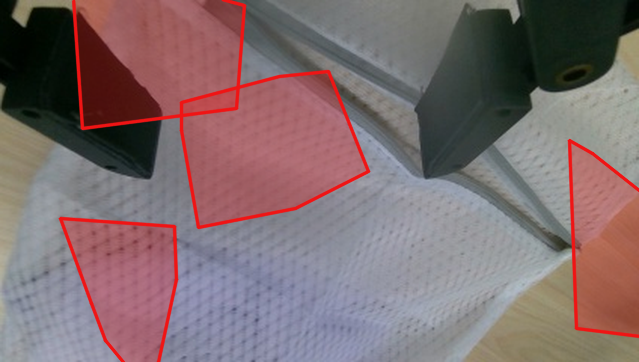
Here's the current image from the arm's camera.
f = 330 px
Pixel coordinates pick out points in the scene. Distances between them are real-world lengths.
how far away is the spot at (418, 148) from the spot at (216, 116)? 3.9 inches
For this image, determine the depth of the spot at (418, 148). 6.6 inches
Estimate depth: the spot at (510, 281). 8.7 inches
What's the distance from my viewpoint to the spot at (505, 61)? 2.5 inches
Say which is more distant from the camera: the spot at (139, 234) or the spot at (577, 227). The spot at (577, 227)
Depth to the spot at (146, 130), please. 3.6 inches
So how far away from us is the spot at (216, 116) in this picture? 5.9 inches
